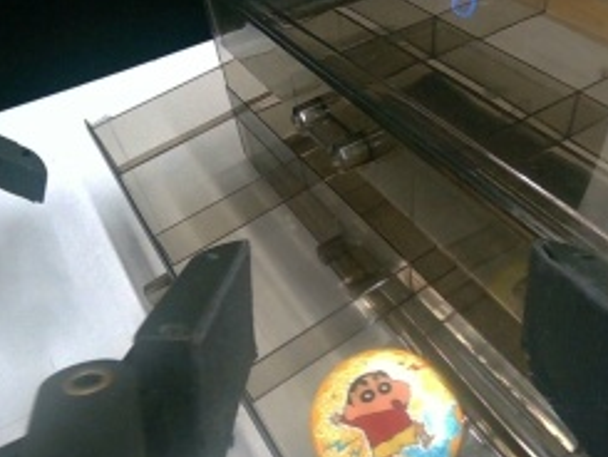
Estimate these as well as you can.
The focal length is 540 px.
Operator: From the camera's point of view, which is nearer: the spot at <23, 209> or the spot at <227, 219>? Tell me briefly.
Robot: The closer one is the spot at <227, 219>.
Operator: What's the distance to the spot at <353, 331> from the camera position (centimeters)? A rough figure will do. Tell me briefly.
Robot: Looks like 21 cm.
Operator: What's the range from the camera to the spot at <465, 247> (centimeters)? A rough figure will do. Tell me briefly.
Robot: That's 14 cm.
Operator: Give me the direct distance from the spot at <152, 142> to the spot at <276, 224>. Use centimeters. A rough figure will do. Tell me briefly.
Robot: Somewhere around 7 cm.
Operator: Calculate the distance from the spot at <465, 247> to the spot at <353, 331>. Use centimeters. A rough figure will do. Tell me briefly.
Robot: Around 9 cm, point to point.
